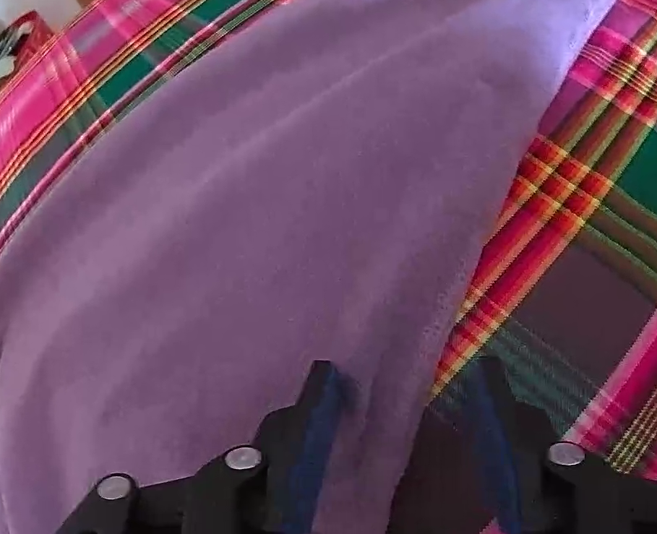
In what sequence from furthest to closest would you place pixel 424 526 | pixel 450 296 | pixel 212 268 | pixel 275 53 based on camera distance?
pixel 275 53 → pixel 212 268 → pixel 450 296 → pixel 424 526

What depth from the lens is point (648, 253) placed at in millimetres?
118

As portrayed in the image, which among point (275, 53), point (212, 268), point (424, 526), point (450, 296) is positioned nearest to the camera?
point (424, 526)

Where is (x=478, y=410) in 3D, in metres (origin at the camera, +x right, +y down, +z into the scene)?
(0.034, 0.034, 0.097)

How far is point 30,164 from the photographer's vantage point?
0.781 ft

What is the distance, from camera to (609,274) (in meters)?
0.120

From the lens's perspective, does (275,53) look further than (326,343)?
Yes

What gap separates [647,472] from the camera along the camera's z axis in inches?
3.70

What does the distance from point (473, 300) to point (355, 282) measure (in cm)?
3.7

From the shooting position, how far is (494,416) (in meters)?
0.087

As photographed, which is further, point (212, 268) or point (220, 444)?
point (212, 268)

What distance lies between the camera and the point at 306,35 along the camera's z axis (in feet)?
0.605

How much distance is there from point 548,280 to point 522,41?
0.350ft

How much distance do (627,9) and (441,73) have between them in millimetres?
117

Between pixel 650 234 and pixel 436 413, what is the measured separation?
0.093 m

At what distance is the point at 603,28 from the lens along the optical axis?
15.8 centimetres

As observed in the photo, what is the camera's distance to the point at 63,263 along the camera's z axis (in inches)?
6.98

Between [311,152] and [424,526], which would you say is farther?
[311,152]

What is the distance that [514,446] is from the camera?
7.7 cm

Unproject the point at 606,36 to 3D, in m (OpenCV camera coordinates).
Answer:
(0.124, -0.108, 0.156)

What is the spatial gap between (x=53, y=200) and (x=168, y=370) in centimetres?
10.8

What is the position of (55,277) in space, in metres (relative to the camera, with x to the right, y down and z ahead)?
(-0.126, 0.005, 0.176)

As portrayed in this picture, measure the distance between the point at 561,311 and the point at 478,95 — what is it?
0.087m
